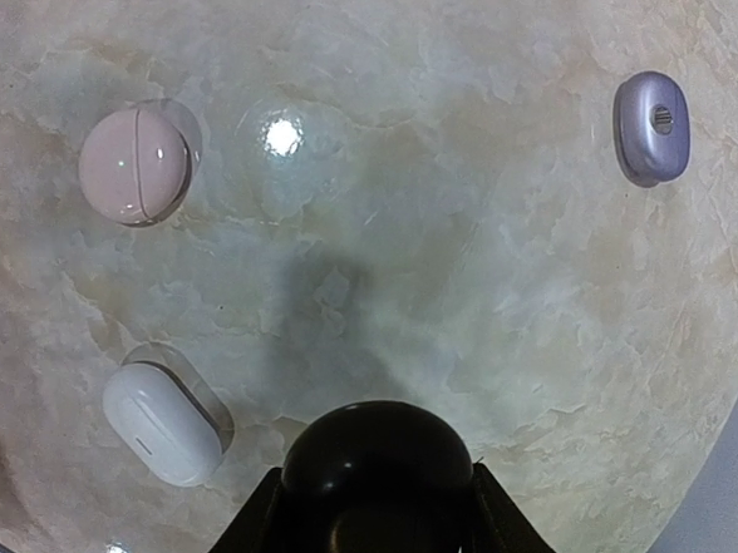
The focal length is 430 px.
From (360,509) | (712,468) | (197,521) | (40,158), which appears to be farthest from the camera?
(712,468)

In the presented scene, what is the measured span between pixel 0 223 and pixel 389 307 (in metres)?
0.204

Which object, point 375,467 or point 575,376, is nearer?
point 375,467

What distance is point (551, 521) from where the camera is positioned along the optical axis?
9.47 inches

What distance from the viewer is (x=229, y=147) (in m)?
0.176

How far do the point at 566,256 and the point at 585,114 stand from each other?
7.9 centimetres

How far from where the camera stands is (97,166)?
148 millimetres

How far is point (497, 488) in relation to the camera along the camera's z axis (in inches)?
3.09

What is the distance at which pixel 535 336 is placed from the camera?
0.214 metres

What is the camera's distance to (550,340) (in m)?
0.216

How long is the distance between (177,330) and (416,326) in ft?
0.368

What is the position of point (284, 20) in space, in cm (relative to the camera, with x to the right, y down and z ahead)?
(-3.9, -11.8, 17.1)

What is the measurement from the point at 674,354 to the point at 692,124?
0.156 meters

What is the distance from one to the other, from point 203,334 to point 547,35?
0.232 metres

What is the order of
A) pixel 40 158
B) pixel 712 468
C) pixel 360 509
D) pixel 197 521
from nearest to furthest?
1. pixel 360 509
2. pixel 40 158
3. pixel 197 521
4. pixel 712 468

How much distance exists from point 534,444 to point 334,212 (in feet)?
0.570

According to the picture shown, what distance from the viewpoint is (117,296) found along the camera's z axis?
0.177 m

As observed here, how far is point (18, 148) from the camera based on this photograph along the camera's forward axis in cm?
15.7

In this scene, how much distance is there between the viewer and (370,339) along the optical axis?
0.199 m

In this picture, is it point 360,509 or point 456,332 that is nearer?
point 360,509

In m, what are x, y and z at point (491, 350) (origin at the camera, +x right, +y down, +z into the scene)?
(0.062, 0.038, 0.211)

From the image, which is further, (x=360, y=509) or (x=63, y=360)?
(x=63, y=360)

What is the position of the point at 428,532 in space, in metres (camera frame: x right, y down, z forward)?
(0.011, 0.049, 0.072)
